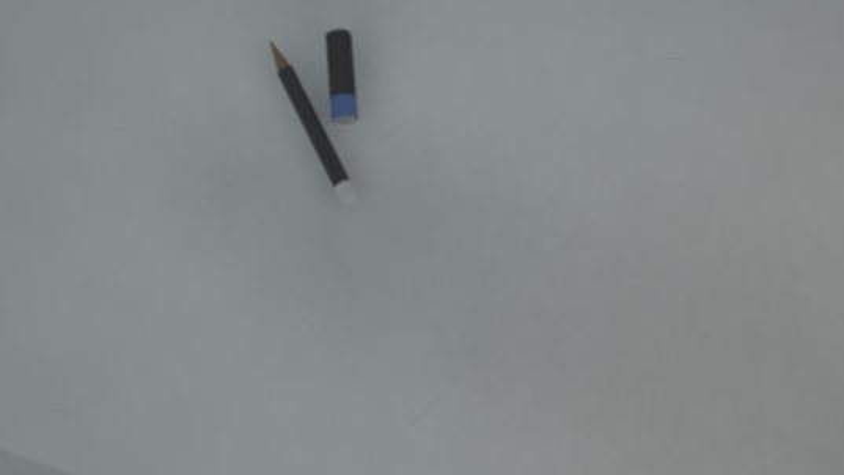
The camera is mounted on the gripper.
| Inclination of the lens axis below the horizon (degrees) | 79 |
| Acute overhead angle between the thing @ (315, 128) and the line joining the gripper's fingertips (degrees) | 63 |
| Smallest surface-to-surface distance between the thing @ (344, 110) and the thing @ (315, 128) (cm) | 0.6 |
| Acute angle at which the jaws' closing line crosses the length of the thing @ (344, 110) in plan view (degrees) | 85 |
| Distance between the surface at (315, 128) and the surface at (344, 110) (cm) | 1.9 |
